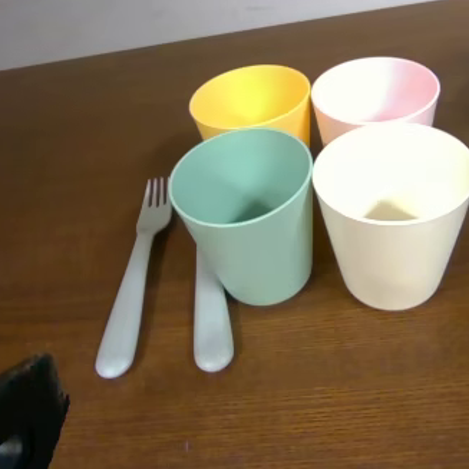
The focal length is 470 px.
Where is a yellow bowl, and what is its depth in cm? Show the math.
Pixel: (257, 95)
Edges: (193, 98), (309, 106)
Size in pixels = sqrt((309 - 193)^2 + (106 - 98)^2) = 116 px
True size ≈ 7.9 cm
Distance from the camera = focal length * true size / size in pixels = 470 * 7.9 / 116 = 32.0 cm
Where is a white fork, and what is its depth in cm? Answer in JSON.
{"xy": [121, 333], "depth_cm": 27.2}
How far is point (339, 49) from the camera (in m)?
0.512
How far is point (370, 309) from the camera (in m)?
0.269
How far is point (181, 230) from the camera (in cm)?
34.1
